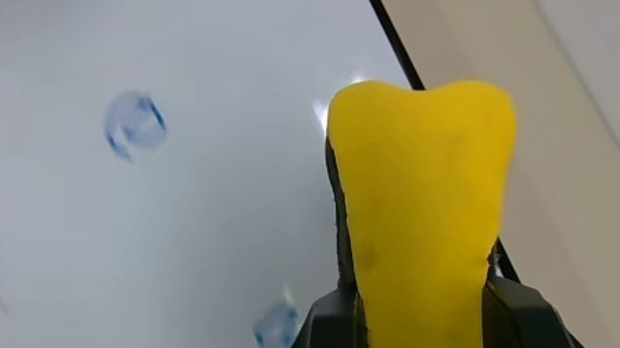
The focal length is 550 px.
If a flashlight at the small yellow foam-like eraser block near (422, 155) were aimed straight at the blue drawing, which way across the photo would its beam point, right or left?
left

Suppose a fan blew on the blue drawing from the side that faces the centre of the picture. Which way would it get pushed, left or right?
left

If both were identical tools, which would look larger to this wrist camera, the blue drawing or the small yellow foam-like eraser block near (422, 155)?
the small yellow foam-like eraser block

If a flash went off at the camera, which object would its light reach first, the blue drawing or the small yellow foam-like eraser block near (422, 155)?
the small yellow foam-like eraser block

